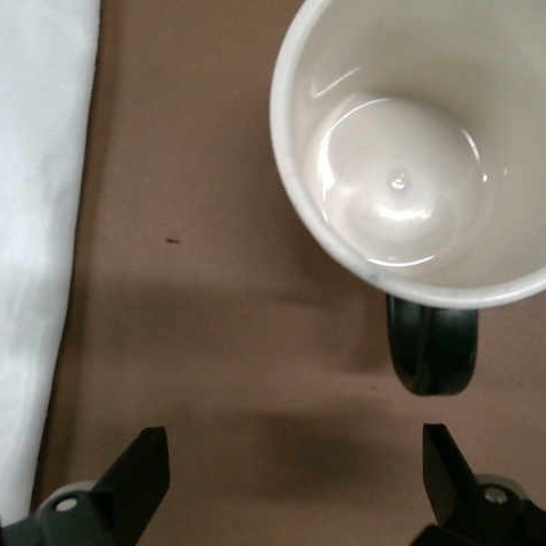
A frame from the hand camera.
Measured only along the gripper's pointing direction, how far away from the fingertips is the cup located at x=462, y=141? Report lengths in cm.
3.3 centimetres
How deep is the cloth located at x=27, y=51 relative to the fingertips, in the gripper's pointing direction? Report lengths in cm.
4.6 centimetres
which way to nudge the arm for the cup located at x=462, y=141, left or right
Right
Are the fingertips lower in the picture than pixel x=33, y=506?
No
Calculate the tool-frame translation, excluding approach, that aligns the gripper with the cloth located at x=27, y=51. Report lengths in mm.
Left: 118 millimetres, up: 153 millimetres
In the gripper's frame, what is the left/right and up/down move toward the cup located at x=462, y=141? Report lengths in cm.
Right: 6.9 centimetres, up: 11.3 centimetres
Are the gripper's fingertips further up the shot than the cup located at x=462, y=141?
No
